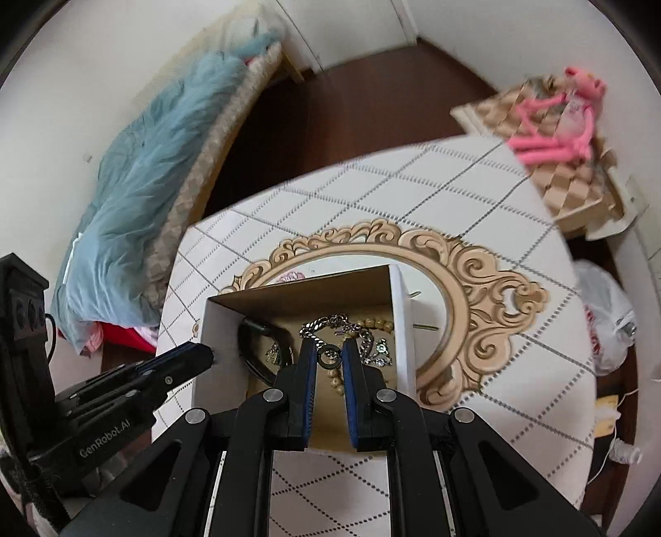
Give the depth of the table at x=474, y=198 relative to the camera.
0.219 m

Check: the open cardboard box at x=223, y=326 nearer than 0.3 m to camera?
yes

The blue blanket at x=157, y=157 and the spot at pixel x=410, y=177: which is further from the camera?
the blue blanket at x=157, y=157

What's the range from the camera to the spot at pixel x=182, y=246?
0.423 m

How far away from the viewer does the spot at pixel x=229, y=85 sit?
0.745 m

